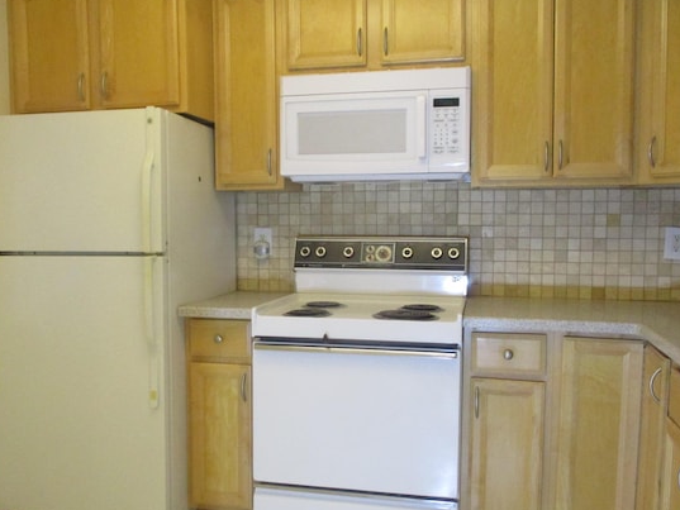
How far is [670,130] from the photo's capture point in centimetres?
200

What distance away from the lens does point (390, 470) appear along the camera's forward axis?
1979 mm

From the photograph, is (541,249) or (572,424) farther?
(541,249)

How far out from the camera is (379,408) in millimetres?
1974

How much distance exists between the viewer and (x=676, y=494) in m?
1.49

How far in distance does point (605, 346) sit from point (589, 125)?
0.78m

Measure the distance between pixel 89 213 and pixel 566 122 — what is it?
5.61 feet

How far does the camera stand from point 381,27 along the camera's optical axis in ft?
7.43

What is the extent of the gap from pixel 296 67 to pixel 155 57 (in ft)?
1.76

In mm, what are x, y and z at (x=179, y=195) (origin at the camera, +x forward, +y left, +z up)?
(2145, 579, 214)

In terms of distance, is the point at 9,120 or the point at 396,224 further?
the point at 396,224

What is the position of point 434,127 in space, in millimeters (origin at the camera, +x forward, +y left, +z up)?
(2156, -339, 456)

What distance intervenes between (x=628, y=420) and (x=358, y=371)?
34.0 inches

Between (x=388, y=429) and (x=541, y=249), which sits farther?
(x=541, y=249)

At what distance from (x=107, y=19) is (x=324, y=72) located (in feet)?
2.81

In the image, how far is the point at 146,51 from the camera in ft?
7.45

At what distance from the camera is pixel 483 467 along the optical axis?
6.52 feet

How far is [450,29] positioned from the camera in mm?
2212

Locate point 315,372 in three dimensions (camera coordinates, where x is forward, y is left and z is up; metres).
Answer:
(2.01, 0.08, -0.40)

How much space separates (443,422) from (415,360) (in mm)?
224

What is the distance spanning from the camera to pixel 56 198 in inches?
83.0
